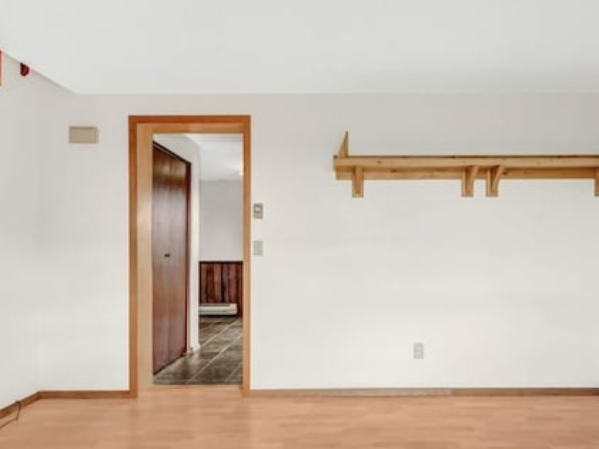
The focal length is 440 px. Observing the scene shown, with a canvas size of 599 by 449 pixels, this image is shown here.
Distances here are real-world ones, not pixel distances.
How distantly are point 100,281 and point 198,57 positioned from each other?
182 cm

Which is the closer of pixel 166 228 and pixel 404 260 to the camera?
pixel 404 260

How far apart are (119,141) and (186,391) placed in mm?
1984

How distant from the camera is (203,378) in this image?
12.8 ft

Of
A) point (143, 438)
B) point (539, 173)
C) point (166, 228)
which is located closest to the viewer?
point (143, 438)

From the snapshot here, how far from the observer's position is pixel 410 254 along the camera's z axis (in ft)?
10.8

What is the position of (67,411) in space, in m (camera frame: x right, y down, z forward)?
(-1.59, 1.30, 3.16)

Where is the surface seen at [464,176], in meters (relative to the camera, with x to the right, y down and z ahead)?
(1.24, -0.36, 3.26)

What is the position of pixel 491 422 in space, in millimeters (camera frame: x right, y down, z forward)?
(1219, 1259, 2643)

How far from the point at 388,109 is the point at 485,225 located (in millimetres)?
1155

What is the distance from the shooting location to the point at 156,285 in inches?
159

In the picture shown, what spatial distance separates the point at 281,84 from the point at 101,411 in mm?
2611

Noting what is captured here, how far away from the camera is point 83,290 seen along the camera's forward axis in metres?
3.50

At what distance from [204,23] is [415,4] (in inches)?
42.0

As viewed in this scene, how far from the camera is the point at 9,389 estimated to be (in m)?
3.15

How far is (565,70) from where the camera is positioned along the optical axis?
283 centimetres

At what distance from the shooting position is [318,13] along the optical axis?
225cm

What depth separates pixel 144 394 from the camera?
3462mm

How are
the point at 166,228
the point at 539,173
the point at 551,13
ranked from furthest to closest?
the point at 166,228 > the point at 539,173 > the point at 551,13

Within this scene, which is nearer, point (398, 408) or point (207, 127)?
point (398, 408)

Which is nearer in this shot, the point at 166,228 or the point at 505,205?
the point at 505,205

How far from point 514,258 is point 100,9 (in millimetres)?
3021

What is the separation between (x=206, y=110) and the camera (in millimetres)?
3511
